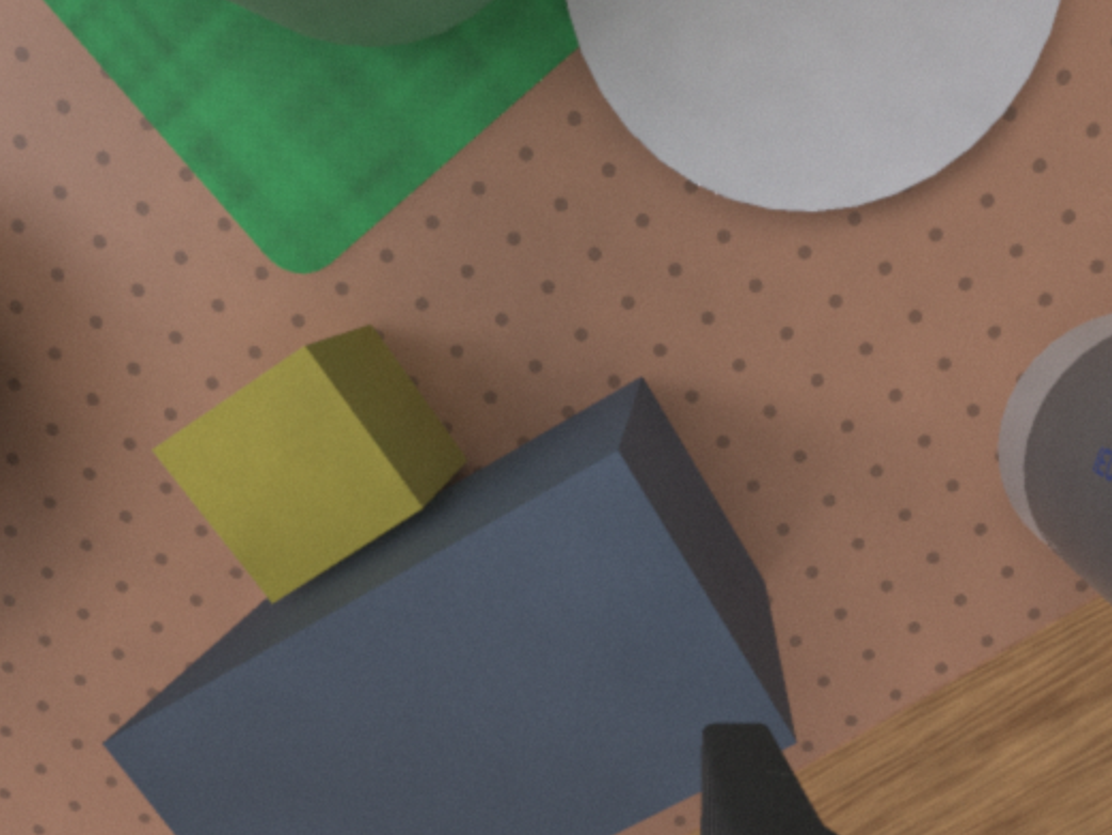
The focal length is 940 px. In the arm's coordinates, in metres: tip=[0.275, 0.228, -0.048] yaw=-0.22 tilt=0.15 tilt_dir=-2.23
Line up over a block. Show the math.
Block: at (468, 692)
Where the gripper would land: (401, 701)
Offset right in the image ≈ 0.010 m
Offset up in the image ≈ 0.001 m
Image right, in the arm's axes = (cos(yaw), sin(yaw)) = (cos(-0.22), sin(-0.22)) = (0.976, -0.218)
Image up, in the arm's axes = (-sin(yaw), cos(yaw)) = (0.218, 0.976)
Move = offset right × image right + offset up × image up = 0.010 × (0.976, -0.218) + 0.001 × (0.218, 0.976) = (0.010, -0.001) m
New position = tip + move = (0.275, 0.228) + (0.010, -0.001) = (0.285, 0.227) m
Distance to move = √(0.010² + (-0.001)²) = 0.010 m
Lined up before moving (within 0.02 m)? 0.010 < 0.02, so yes
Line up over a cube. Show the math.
Cube: at (312, 460)
Where the gripper would land: (401, 701)
Offset right in the image ≈ -0.021 m
Offset up in the image ≈ 0.027 m
Image right, in the arm's axes = (cos(yaw), sin(yaw)) = (cos(-0.22), sin(-0.22)) = (0.976, -0.218)
Image up, in the arm's axes = (-sin(yaw), cos(yaw)) = (0.218, 0.976)
Move = offset right × image right + offset up × image up = -0.021 × (0.976, -0.218) + 0.027 × (0.218, 0.976) = (-0.015, 0.031) m
New position = tip + move = (0.275, 0.228) + (-0.015, 0.031) = (0.260, 0.259) m
Distance to move = √((-0.015)² + 0.031²) = 0.034 m
Lined up before moving (within 0.02 m)? 0.034 ≥ 0.02, so no
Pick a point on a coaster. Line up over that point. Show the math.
Coaster: at (812, 52)
Where the gripper would land: (401, 701)
Offset right in the image ≈ 0.060 m
Offset up in the image ≈ 0.094 m
Image right, in the arm's axes = (cos(yaw), sin(yaw)) = (cos(-0.22), sin(-0.22)) = (0.976, -0.218)
Image up, in the arm's axes = (-sin(yaw), cos(yaw)) = (0.218, 0.976)
Move = offset right × image right + offset up × image up = 0.060 × (0.976, -0.218) + 0.094 × (0.218, 0.976) = (0.079, 0.079) m
New position = tip + move = (0.275, 0.228) + (0.079, 0.079) = (0.354, 0.307) m
Distance to move = √(0.079² + 0.079²) = 0.112 m
Lined up before moving (within 0.02 m)? 0.112 ≥ 0.02, so no
